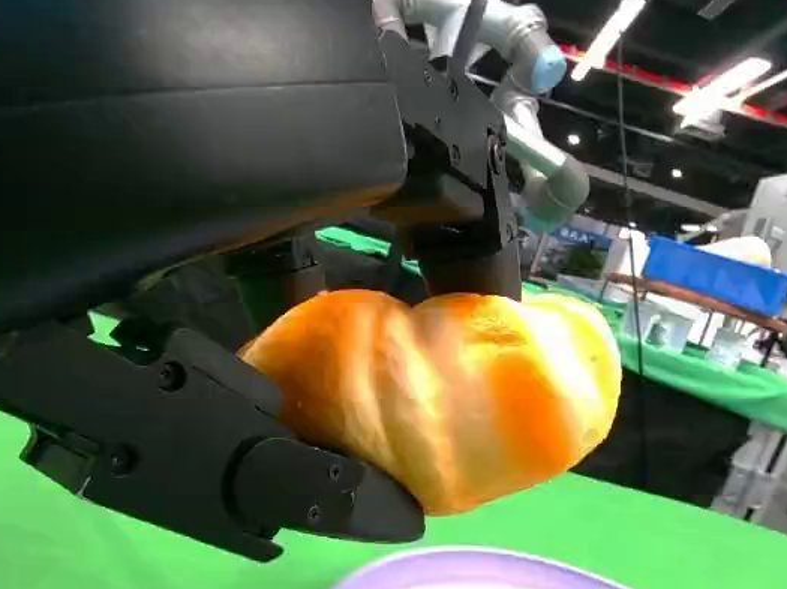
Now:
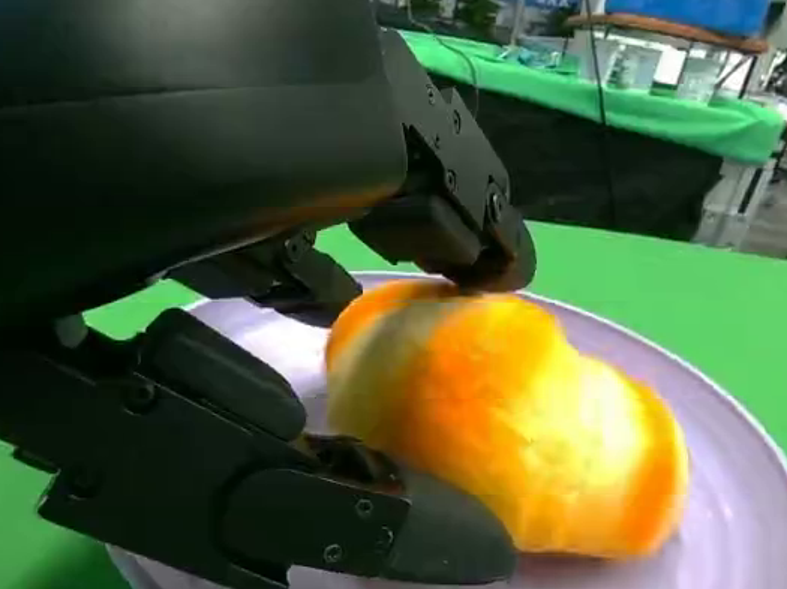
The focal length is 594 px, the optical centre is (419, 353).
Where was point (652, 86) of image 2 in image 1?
[685, 346]
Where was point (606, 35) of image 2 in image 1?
[643, 297]
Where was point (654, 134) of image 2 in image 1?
[687, 390]
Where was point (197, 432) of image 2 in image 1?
on the gripper
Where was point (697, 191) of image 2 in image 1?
[726, 448]
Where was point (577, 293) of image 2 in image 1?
[652, 572]
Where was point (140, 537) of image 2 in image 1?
on the gripper
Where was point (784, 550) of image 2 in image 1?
out of view
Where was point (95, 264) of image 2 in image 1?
on the gripper
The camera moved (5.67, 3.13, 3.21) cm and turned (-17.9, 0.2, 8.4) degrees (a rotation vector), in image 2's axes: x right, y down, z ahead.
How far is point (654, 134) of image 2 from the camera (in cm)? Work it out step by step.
Same point in image 1: (687, 390)
Lens distortion: small
Without the rotation = (687, 390) rotated by (17.9, -0.2, -8.4) degrees = (684, 160)
Disparity in x = 684 - 654 = 30 px
Pixels from centre = 684 - 419 = 265 px
Depth = (focal length * move right - pixels from centre * move ahead) / disparity = (594 * 5.67 - 265 * 3.21) / 30 = (3367.98 - 850.65) / 30 = 2517.33 / 30 = 83.9 cm
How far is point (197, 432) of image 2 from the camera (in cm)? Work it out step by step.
Same point in image 1: it moves with the camera, so can't triangulate
Depth by eye ~ 8.3 cm
